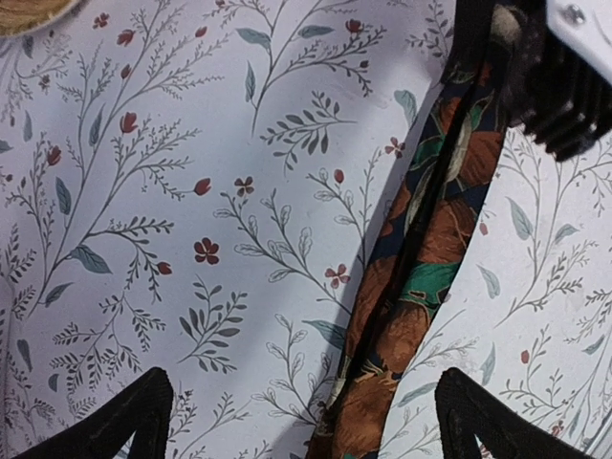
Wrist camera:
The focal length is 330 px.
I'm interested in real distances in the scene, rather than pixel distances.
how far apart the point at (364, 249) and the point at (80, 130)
217 mm.
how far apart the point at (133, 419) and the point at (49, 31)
324 mm.
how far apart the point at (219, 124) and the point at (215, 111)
10 mm.
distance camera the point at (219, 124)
191 mm.
